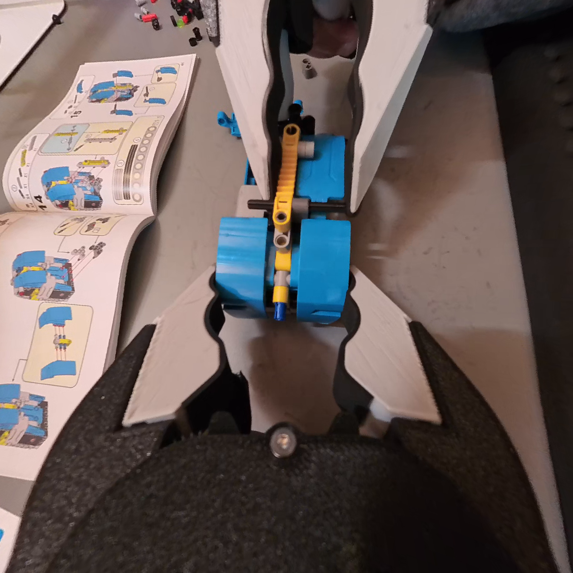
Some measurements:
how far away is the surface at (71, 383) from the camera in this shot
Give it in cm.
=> 15.3 cm
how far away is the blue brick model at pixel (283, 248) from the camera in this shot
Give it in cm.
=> 11.4 cm
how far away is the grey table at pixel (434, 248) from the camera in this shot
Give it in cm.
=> 16.3 cm
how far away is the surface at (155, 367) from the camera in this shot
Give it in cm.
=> 7.2 cm
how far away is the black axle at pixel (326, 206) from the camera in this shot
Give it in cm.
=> 11.3 cm
